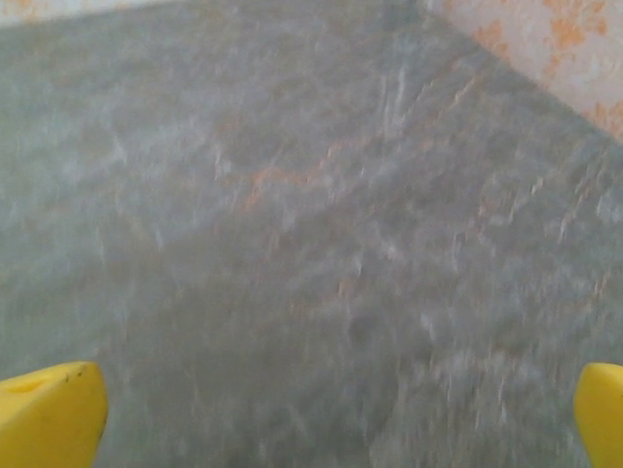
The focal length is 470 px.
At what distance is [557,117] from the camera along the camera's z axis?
0.28 meters

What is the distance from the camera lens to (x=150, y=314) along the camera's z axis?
0.635 ft

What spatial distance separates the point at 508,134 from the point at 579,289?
11.3cm

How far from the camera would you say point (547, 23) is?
0.34m

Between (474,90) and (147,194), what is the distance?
21.7 cm

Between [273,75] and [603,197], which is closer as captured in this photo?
[603,197]

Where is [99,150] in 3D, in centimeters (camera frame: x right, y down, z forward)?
(-12.0, -4.7, 26.6)

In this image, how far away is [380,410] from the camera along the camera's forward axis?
0.539 ft

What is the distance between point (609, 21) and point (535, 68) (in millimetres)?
74

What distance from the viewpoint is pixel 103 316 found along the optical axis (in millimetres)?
193

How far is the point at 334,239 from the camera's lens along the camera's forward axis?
21.8 cm

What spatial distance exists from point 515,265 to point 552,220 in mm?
39

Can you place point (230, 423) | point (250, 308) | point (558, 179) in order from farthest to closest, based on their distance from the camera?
point (558, 179) > point (250, 308) > point (230, 423)

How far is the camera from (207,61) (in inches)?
13.15

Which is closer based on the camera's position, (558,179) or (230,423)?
(230,423)

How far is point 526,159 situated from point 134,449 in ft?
0.76

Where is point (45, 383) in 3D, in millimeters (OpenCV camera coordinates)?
(-47, 26, 86)

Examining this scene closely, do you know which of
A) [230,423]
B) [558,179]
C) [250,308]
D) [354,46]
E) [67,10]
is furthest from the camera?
[67,10]

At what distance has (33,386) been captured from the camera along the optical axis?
8.6 centimetres

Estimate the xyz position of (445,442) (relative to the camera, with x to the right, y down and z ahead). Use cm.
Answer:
(4.5, 7.0, 15.6)

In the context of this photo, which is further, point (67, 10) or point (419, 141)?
point (67, 10)

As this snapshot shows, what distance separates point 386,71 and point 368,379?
0.745 ft

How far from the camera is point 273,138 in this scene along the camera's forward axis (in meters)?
0.27
